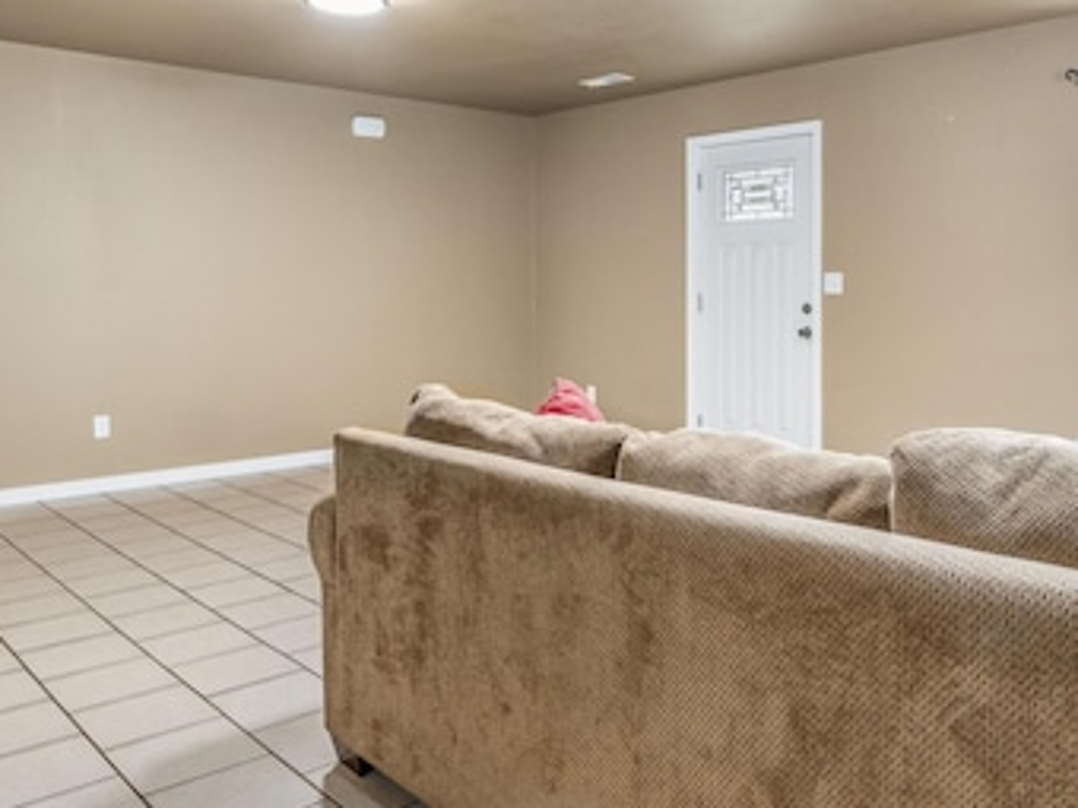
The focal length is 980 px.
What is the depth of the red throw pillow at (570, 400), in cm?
269.7
